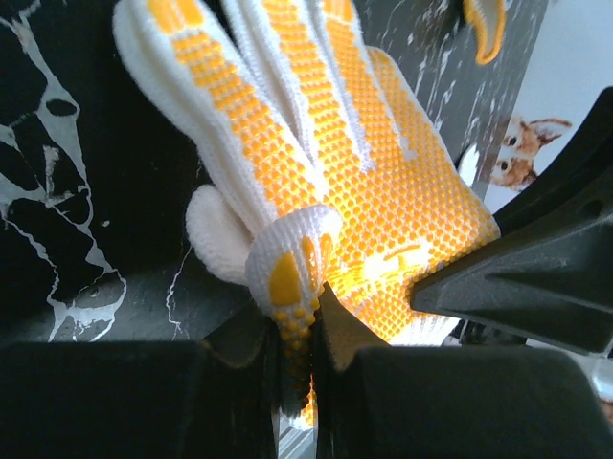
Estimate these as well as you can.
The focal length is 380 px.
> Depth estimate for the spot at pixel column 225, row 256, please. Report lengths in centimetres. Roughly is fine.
12 centimetres
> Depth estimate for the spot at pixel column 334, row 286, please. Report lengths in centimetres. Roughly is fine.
15 centimetres
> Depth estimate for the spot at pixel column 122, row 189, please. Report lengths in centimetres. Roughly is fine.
12 centimetres
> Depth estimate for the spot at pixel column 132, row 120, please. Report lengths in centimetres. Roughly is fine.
12 centimetres
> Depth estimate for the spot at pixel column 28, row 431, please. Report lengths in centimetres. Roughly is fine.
3 centimetres
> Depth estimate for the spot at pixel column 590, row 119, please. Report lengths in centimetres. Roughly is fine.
15 centimetres
